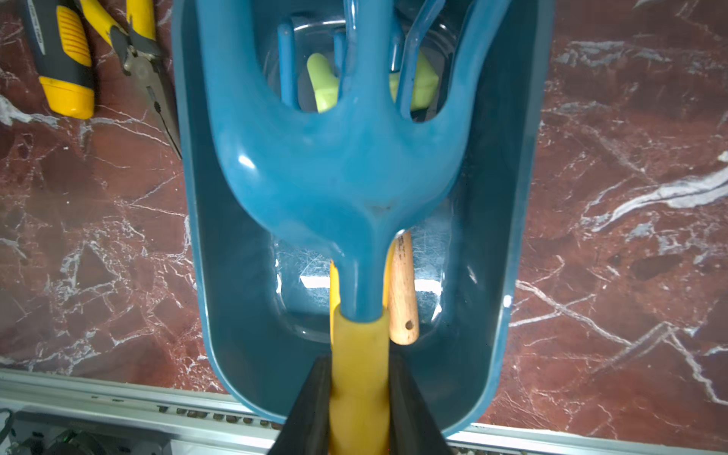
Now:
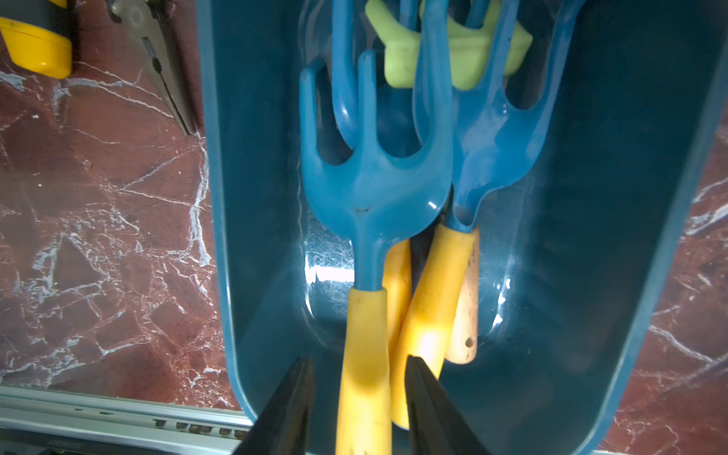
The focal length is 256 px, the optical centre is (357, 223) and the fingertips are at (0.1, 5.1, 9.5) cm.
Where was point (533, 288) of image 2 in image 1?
[461, 279]
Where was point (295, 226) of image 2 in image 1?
[265, 232]
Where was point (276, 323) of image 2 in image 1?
[251, 314]
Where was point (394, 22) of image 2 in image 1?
[328, 72]
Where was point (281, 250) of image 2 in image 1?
[253, 252]
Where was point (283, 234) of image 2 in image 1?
[255, 239]
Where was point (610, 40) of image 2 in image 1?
[489, 78]
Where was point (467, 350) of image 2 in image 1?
[408, 332]
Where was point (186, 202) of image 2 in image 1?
[182, 213]
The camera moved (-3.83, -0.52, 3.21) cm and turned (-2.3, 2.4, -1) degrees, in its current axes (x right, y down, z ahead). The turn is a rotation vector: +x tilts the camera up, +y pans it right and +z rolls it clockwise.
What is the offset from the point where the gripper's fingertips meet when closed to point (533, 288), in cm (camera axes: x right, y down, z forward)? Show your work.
In image 1: (461, 279)
Lens distortion: small
Corrected for the turn = (461, 279) rotated by (2.3, -2.4, 1) degrees = (447, 269)
Shift in x = 447 - 533 = -86 px
Pixels from centre = 447 - 357 = 90 px
Depth = (focal length * move right - pixels from centre * move ahead) / shift = (256 * (-3.83) - 90 * 3.21) / (-86) = (-980.48 - 288.9) / (-86) = -1269.38 / (-86) = 14.8 cm
Right of the camera ≈ 10.2 cm
Down from the camera ≈ 3.5 cm
From the fingertips = (right, down, depth) - fingertips = (10.2, 3.5, 14.8) - (0.1, 5.1, 9.5) = (10.1, -1.6, 5.3) cm
Would closing now pinch that exact spot? no
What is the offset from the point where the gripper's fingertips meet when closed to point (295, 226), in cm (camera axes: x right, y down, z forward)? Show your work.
In image 1: (265, 232)
Lens distortion: small
Corrected for the turn = (265, 232) rotated by (2.3, -2.4, 1) degrees = (253, 220)
Shift in x = 253 - 295 = -42 px
Pixels from centre = 253 - 357 = -104 px
Depth = (focal length * move right - pixels from centre * move ahead) / shift = (256 * (-3.83) - (-104) * 3.21) / (-42) = (-980.48 - (-333.84)) / (-42) = -646.64 / (-42) = 15.4 cm
Right of the camera = (x - centre x) * depth / focal length = (295 - 357) * 15.4 / 256 = -3.7 cm
Down from the camera = (y - centre y) * depth / focal length = (226 - 223) * 15.4 / 256 = 0.2 cm
From the fingertips = (right, down, depth) - fingertips = (-3.7, 0.2, 15.4) - (0.1, 5.1, 9.5) = (-3.8, -4.9, 5.9) cm
Would closing now pinch that exact spot? no
